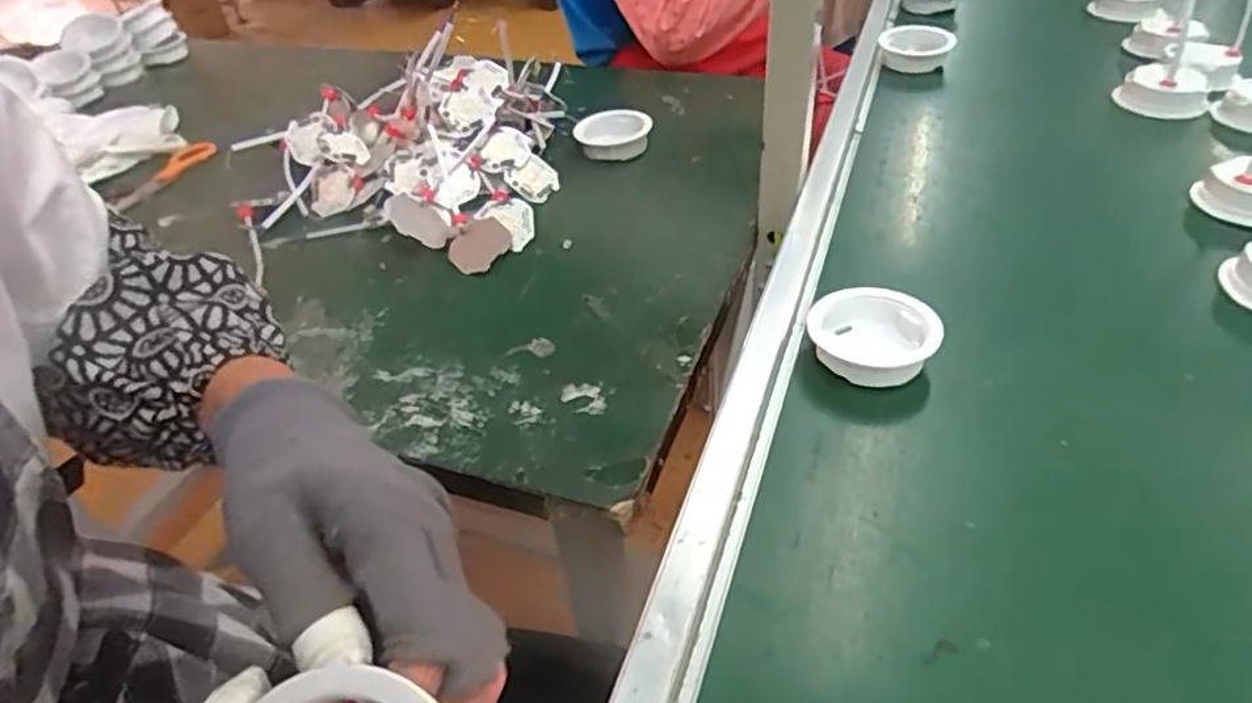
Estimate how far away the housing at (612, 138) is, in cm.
71.5
